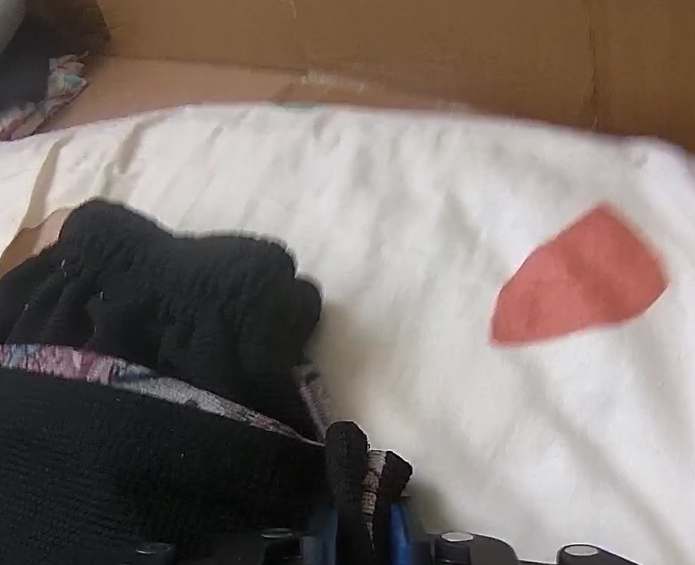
<question>Tell me the distance between the cream duvet at pixel [643, 391] and point [39, 267]. Tell me briefly.</question>
<answer>It's about 24.9 centimeters.</answer>
<question>Where along the depth axis is the cream duvet at pixel [643, 391], counting from the camera? Tell me briefly.</question>
<answer>I'd estimate 17.0 centimeters.</answer>
<question>Camera distance of point [610, 279]? Tell me briefly.</question>
<answer>Looks like 20.3 centimeters.</answer>
